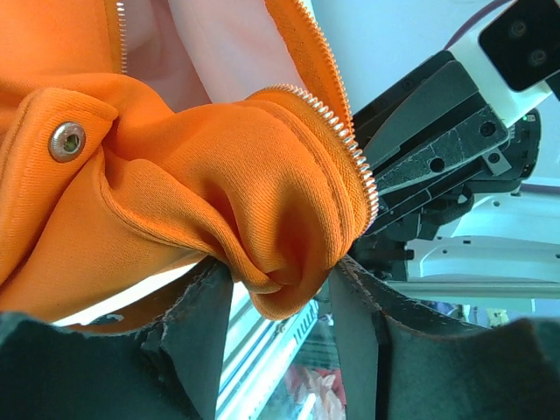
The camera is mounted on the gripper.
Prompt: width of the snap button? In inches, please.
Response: 0.5 inches

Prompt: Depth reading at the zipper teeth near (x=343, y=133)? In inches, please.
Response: 4.1 inches

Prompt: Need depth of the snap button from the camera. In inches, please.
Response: 4.1 inches

